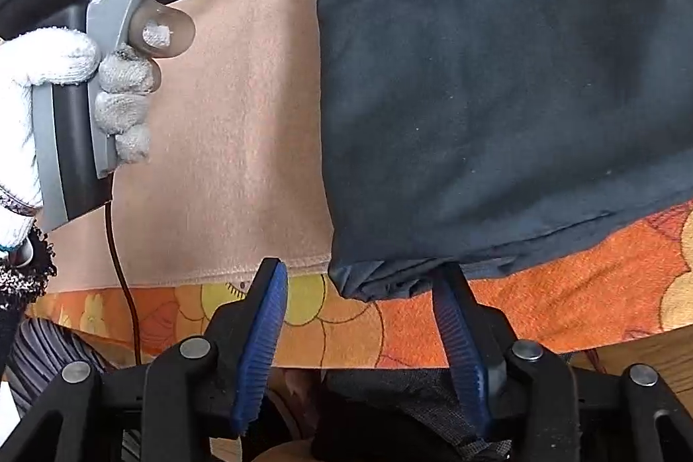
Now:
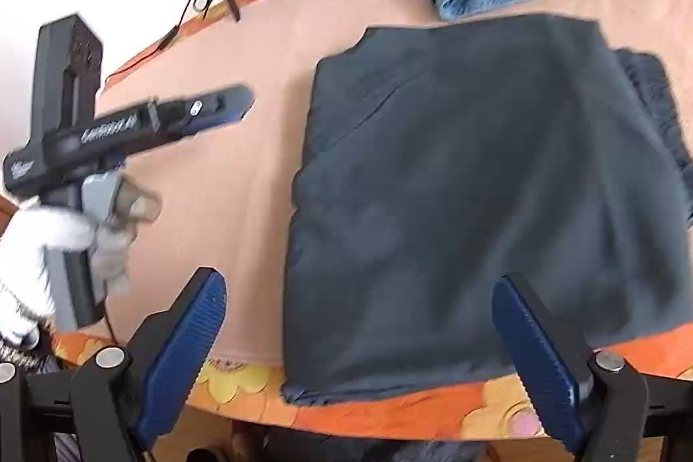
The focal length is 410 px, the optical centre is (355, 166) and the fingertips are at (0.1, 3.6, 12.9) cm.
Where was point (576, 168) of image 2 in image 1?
out of view
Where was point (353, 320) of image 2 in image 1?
[442, 144]
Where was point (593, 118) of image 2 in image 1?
out of view
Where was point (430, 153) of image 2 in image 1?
out of view
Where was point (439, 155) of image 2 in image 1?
out of view
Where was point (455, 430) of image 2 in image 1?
[652, 319]
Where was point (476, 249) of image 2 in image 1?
out of view
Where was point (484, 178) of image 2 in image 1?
out of view
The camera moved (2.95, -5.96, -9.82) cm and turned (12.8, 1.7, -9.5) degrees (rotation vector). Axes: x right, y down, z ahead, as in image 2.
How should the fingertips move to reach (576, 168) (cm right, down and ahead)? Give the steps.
In image 1: out of view, so can't triangulate
Depth ≈ 17.8 cm
Right of the camera ≈ 10.7 cm
Down from the camera ≈ 0.1 cm
From the fingertips = (right, down, depth) − fingertips = (10.7, 0.1, 17.8) − (0.1, 3.6, 12.9) = (10.6, -3.5, 4.9) cm
Would closing now pinch that exact spot? no
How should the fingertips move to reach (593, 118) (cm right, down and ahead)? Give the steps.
In image 1: out of view, so can't triangulate
Depth ≈ 18.2 cm
Right of the camera ≈ 12.1 cm
Down from the camera ≈ -2.4 cm
From the fingertips = (right, down, depth) − fingertips = (12.1, -2.4, 18.2) − (0.1, 3.6, 12.9) = (12.0, -6.0, 5.3) cm
Would closing now pinch that exact spot? no
